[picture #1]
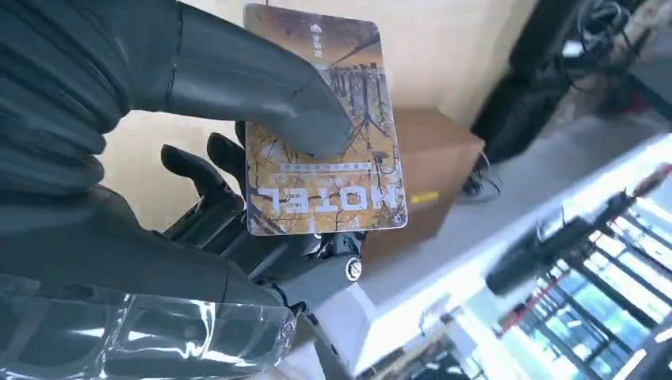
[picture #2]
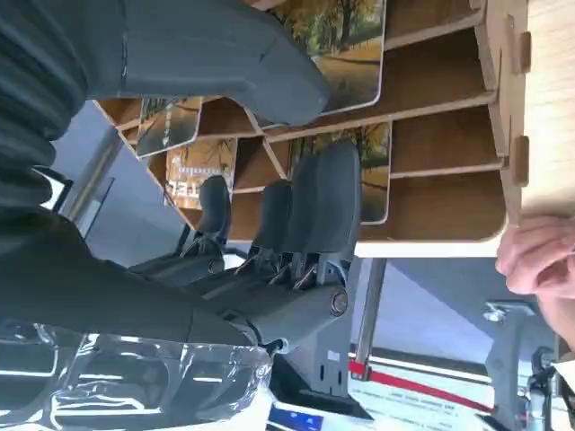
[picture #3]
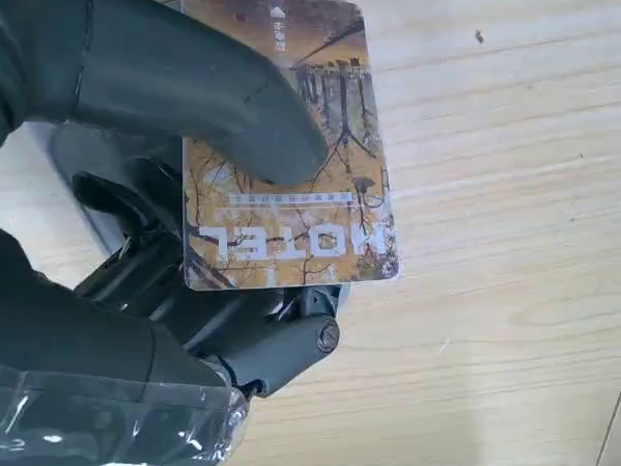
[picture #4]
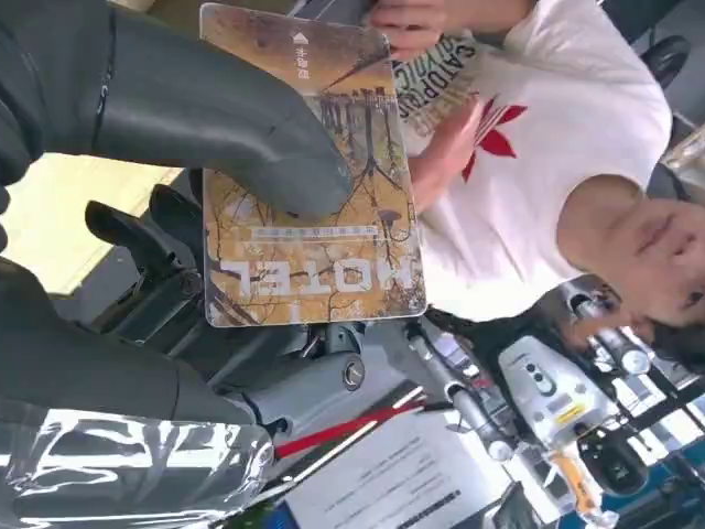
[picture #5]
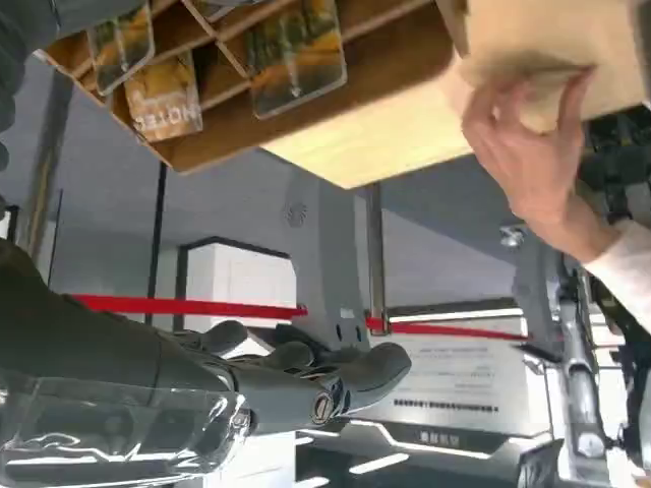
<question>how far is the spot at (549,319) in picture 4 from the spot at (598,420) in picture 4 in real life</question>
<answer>approx. 382mm</answer>
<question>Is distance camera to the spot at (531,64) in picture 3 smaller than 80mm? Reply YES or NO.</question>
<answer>NO</answer>
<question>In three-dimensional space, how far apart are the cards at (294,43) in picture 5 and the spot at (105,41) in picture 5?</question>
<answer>approx. 98mm</answer>
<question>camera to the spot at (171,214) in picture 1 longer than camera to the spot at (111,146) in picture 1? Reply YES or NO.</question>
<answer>YES</answer>
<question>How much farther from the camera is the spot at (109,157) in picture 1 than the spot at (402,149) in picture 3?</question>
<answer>184mm</answer>
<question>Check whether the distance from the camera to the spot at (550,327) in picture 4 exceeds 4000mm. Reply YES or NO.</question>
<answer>NO</answer>
